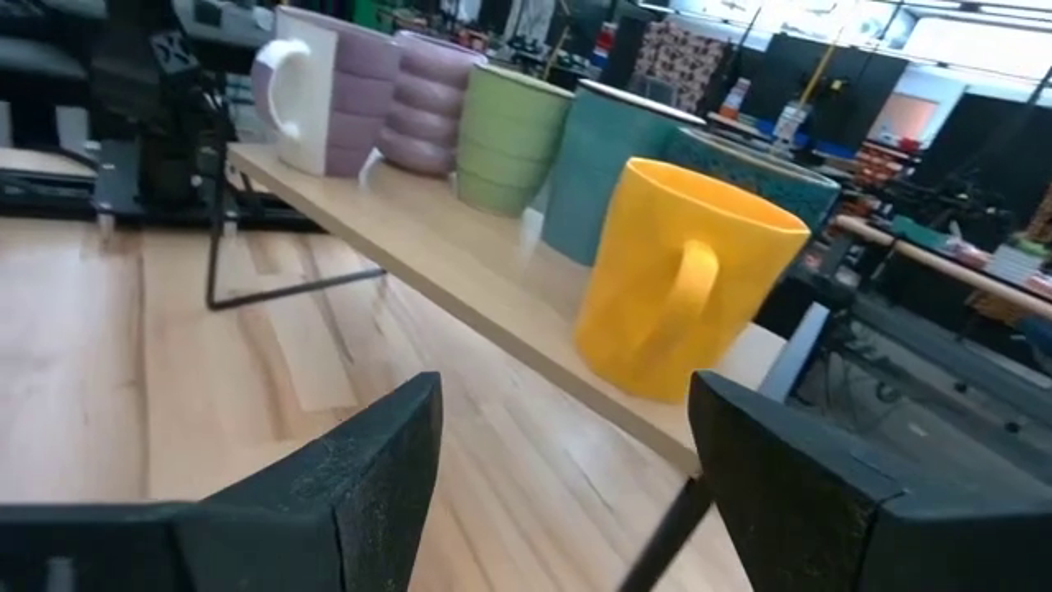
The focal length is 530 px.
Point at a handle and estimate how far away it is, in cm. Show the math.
Position in the image: (699, 263)
Opposite edges: (653, 354), (711, 249)
Span in the image = √((711 − 653)² + (354 − 249)²) = 120 px
Real span ≈ 5.1 cm
Distance from the camera = focal length × real span ÷ span in the image = 530 × 5.1 ÷ 120 = 22.5 cm
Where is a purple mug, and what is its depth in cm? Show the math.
Position in the image: (326, 64)
Opposite edges: (252, 74), (385, 115)
Span in the image = √((385 − 252)² + (115 − 74)²) = 139 px
Real span ≈ 9.0 cm
Distance from the camera = focal length × real span ÷ span in the image = 530 × 9.0 ÷ 139 = 34.3 cm
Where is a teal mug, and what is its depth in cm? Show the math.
Position in the image: (622, 125)
Opposite edges: (587, 263), (642, 97)
Span in the image = √((642 − 587)² + (263 − 97)²) = 175 px
Real span ≈ 11.9 cm
Distance from the camera = focal length × real span ÷ span in the image = 530 × 11.9 ÷ 175 = 36.0 cm
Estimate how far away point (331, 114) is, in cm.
36.3
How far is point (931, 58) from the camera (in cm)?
320.1
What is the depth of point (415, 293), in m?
0.591
